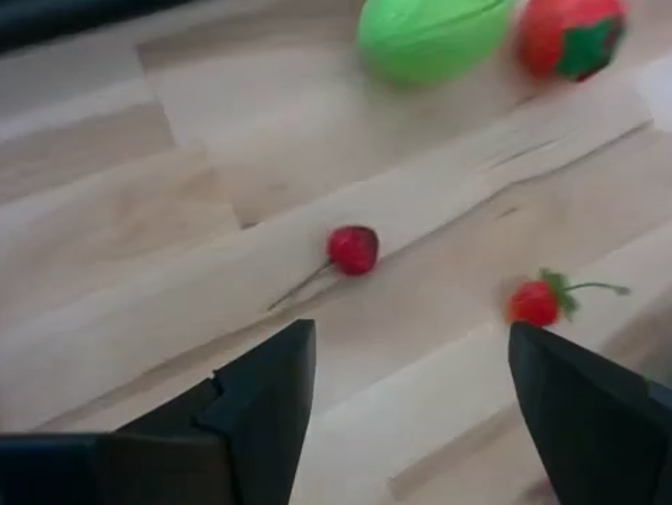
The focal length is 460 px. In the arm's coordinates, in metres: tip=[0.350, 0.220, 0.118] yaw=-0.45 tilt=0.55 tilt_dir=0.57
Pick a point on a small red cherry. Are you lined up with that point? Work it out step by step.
Small red cherry: pixel (353, 248)
Going straight down, the gripper lands at: (325, 327)
Offset right in the picture ~ 0.007 m
Offset up in the picture ~ 0.033 m
Picture right, in the arm's axes = (cos(yaw), sin(yaw)) = (cos(-0.45), sin(-0.45)) = (0.900, -0.435)
Picture up, in the arm's axes = (-sin(yaw), cos(yaw)) = (0.435, 0.900)
Move = offset right * picture right + offset up * picture up = 0.007 * (0.900, -0.435) + 0.033 * (0.435, 0.900) = (0.021, 0.027) m
New position = tip + move = (0.350, 0.220) + (0.021, 0.027) = (0.371, 0.247) m
Distance to move = sqrt(0.021**2 + 0.027**2) = 0.034 m
Lined up (within 0.02 m)? 0.034 >= 0.02, so no
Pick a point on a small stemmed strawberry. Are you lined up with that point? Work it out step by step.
Small stemmed strawberry: pixel (536, 301)
Going straight down, the gripper lands at: (325, 327)
Offset right in the picture ~ 0.097 m
Offset up in the picture ~ 0.013 m
Picture right, in the arm's axes = (cos(yaw), sin(yaw)) = (cos(-0.45), sin(-0.45)) = (0.900, -0.435)
Picture up, in the arm's axes = (-sin(yaw), cos(yaw)) = (0.435, 0.900)
Move = offset right * picture right + offset up * picture up = 0.097 * (0.900, -0.435) + 0.013 * (0.435, 0.900) = (0.093, -0.030) m
New position = tip + move = (0.350, 0.220) + (0.093, -0.030) = (0.443, 0.190) m
Distance to move = sqrt(0.093**2 + (-0.030)**2) = 0.098 m
Lined up (within 0.02 m)? 0.098 >= 0.02, so no
